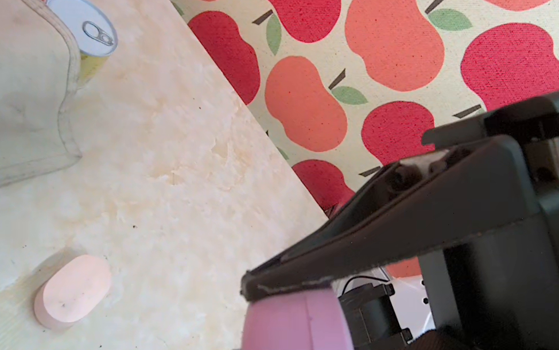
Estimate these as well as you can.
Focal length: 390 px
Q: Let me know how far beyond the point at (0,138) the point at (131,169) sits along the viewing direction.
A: 114 millimetres.
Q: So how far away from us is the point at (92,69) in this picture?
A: 431 millimetres.
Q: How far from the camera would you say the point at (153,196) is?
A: 462 millimetres.
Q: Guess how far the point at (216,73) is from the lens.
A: 681 millimetres.
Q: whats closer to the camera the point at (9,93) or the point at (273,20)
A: The point at (9,93).
